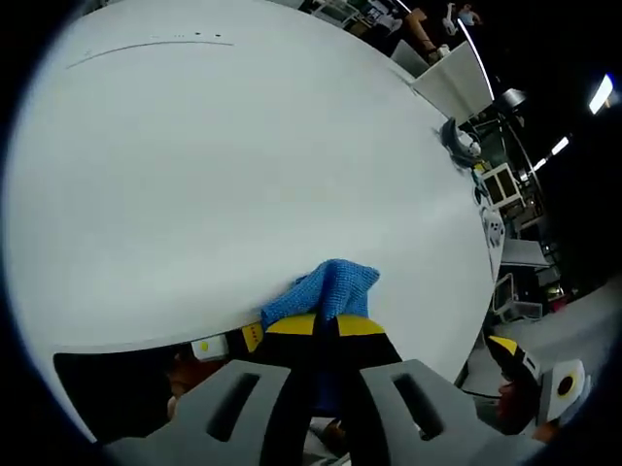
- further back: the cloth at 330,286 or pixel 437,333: Pixel 437,333.
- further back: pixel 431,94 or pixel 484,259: Pixel 431,94.
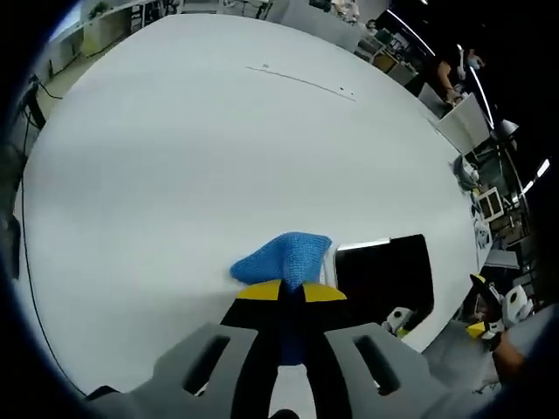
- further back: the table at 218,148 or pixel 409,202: Pixel 409,202.
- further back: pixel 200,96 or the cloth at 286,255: Pixel 200,96.
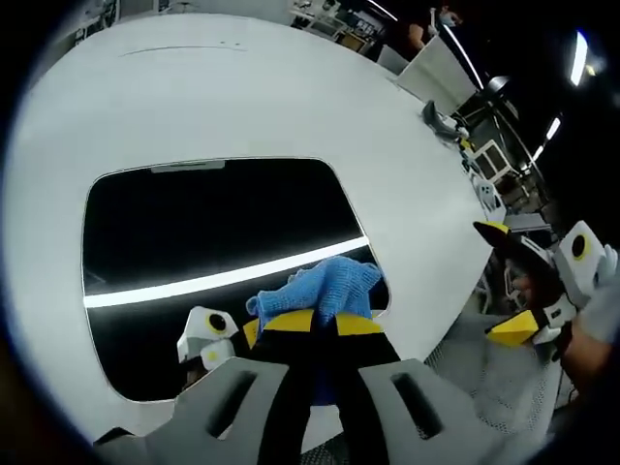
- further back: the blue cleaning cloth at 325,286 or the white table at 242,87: The white table.
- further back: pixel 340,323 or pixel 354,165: Pixel 354,165.
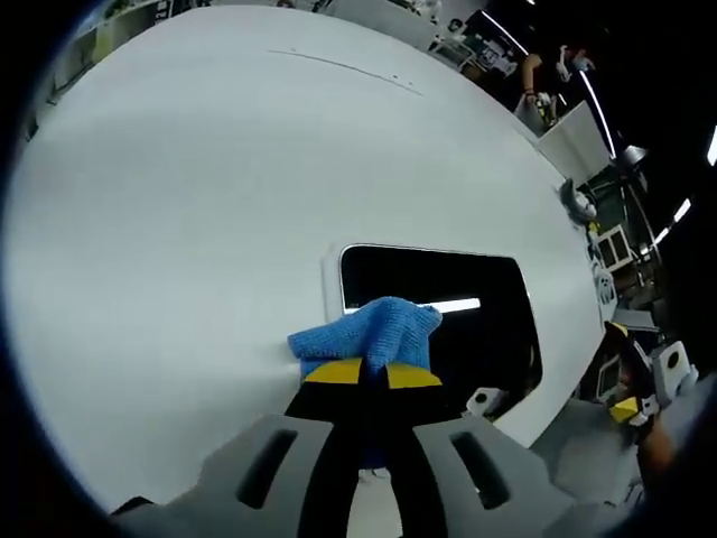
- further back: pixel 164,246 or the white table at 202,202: The white table at 202,202.
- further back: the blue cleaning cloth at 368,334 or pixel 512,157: Pixel 512,157.
